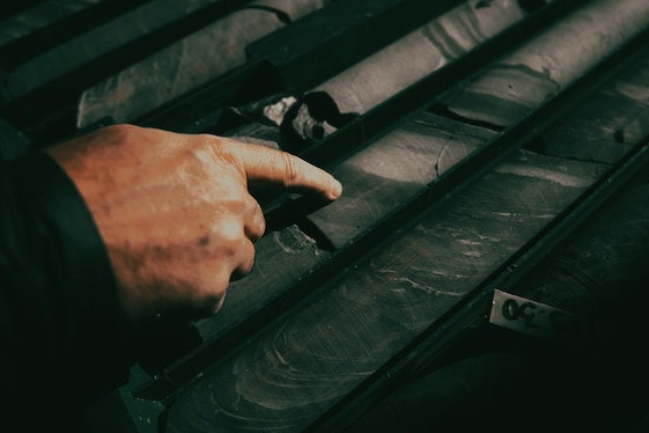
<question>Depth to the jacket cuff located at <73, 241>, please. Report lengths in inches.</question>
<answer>14.7</answer>
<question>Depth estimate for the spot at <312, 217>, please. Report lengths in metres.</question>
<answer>0.534</answer>
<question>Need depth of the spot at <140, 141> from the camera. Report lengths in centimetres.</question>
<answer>42.9</answer>
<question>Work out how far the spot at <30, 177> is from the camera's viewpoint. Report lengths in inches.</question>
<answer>14.8</answer>
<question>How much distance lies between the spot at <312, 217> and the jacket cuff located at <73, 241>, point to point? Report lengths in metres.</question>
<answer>0.206</answer>
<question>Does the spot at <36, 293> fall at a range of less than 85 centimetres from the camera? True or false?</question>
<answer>true</answer>
